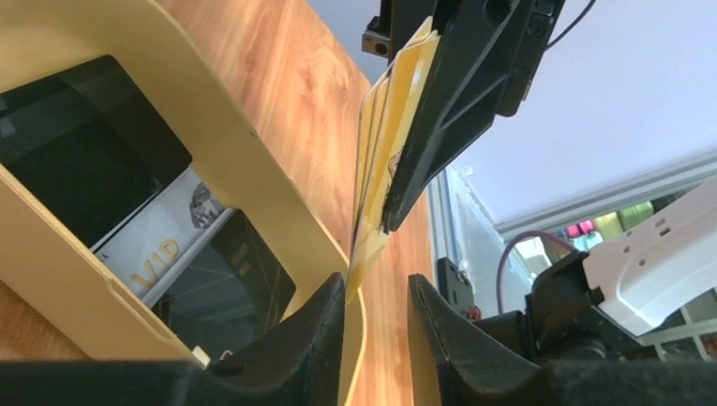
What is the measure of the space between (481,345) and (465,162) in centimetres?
60.1

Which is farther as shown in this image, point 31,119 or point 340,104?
point 340,104

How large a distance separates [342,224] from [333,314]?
0.228 metres

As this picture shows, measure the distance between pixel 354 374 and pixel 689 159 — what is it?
67.3cm

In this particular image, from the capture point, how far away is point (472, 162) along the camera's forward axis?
2.174 feet

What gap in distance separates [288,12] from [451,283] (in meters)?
0.292

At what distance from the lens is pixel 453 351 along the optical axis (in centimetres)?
7.9

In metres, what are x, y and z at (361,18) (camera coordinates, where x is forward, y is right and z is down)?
(0.500, 0.004, -0.196)

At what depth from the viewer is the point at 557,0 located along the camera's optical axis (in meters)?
0.179

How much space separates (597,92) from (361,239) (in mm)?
534

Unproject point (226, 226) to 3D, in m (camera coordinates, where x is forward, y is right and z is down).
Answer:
(0.218, -0.061, 0.011)

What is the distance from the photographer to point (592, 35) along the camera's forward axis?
514 mm

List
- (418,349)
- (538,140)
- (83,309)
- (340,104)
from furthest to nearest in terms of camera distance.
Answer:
(538,140)
(340,104)
(83,309)
(418,349)

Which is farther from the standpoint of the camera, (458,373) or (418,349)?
(418,349)

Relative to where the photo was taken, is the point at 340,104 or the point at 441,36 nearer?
the point at 441,36

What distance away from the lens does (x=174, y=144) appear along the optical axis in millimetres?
209

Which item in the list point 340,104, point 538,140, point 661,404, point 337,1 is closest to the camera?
point 661,404

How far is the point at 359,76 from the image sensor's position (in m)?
0.466

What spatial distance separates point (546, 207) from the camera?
732 mm

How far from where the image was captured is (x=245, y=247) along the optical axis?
22.3 centimetres

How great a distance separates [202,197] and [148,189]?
0.098ft

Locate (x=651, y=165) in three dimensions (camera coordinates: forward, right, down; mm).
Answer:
(662, 434, -56)

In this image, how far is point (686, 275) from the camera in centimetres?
31.3
